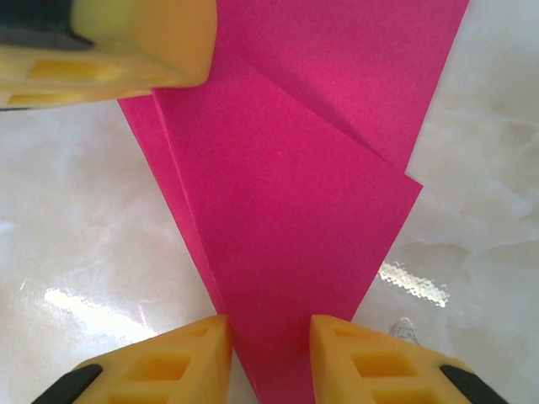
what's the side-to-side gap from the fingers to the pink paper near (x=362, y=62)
2.6 cm to the right
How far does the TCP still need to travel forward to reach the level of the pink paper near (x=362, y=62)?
3.3 cm
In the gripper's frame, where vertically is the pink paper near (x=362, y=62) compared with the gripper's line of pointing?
6.8 cm up
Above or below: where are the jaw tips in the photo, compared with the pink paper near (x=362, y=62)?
below
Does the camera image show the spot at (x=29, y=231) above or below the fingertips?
above
